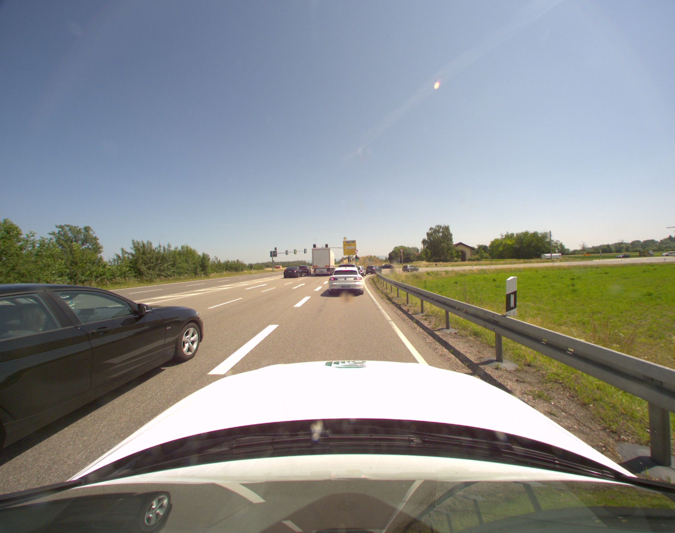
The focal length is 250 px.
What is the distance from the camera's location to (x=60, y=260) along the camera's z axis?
67.3 ft

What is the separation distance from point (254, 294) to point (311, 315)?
7217mm

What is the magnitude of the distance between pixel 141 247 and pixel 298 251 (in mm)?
48228

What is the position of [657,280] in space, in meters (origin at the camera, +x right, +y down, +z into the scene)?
(34.26, 1.70, 27.43)

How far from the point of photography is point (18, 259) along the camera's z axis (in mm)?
16187

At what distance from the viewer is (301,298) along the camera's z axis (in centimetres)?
1192

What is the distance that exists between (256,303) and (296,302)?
1719 mm

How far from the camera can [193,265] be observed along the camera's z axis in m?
35.6

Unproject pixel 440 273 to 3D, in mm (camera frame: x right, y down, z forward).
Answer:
(18226, 1574, 46878)

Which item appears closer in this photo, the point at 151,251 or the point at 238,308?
the point at 238,308

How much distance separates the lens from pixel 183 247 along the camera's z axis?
35.7 meters

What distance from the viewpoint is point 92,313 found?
2687 millimetres

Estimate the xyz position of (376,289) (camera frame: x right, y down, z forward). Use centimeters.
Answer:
(220, 152, 1599)

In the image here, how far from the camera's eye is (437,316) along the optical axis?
7.24 meters

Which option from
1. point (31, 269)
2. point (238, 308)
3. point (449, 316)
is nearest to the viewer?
point (449, 316)

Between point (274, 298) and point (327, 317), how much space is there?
5694mm

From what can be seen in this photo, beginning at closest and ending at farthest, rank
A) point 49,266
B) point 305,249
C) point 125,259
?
point 49,266 → point 125,259 → point 305,249

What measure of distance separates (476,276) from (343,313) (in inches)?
1768

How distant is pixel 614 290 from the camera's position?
74.6 feet

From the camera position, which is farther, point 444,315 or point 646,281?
point 646,281

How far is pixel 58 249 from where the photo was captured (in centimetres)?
1897

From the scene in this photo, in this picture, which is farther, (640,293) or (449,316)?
(640,293)

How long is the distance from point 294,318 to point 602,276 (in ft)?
151
